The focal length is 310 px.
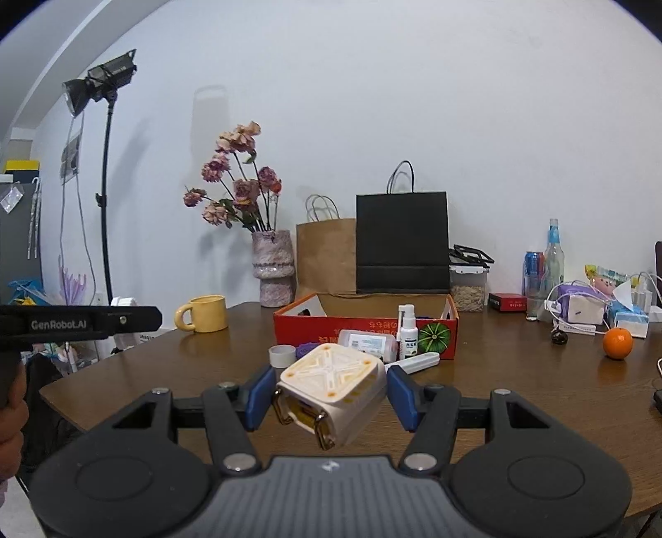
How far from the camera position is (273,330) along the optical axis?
706 millimetres

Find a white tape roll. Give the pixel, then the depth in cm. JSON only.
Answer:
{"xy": [282, 356], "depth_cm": 48.9}

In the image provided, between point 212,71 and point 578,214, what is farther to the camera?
point 212,71

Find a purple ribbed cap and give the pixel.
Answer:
(306, 350)

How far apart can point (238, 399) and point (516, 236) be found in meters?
0.93

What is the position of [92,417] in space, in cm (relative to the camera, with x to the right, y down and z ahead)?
(-33.6, 16.6, 31.0)

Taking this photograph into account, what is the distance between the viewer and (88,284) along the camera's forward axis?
1.51 metres

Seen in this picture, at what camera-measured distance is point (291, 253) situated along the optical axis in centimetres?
97.2

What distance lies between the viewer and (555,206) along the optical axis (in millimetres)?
722

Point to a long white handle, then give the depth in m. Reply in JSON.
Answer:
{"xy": [414, 363], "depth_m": 0.440}

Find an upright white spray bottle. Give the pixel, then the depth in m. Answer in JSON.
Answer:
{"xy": [408, 333], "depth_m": 0.467}

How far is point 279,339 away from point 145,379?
26.0 cm

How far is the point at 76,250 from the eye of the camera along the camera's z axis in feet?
4.97

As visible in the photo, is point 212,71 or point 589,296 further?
point 212,71

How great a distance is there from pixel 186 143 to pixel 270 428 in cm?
123.3

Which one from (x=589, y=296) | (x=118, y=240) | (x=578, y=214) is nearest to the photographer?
(x=589, y=296)

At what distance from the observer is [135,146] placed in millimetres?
1187

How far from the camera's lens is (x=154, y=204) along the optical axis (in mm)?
1194

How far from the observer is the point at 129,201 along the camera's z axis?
1.25 meters

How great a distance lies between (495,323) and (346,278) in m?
0.43

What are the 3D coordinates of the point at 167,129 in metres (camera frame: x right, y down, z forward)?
(-0.749, -0.773, 1.103)
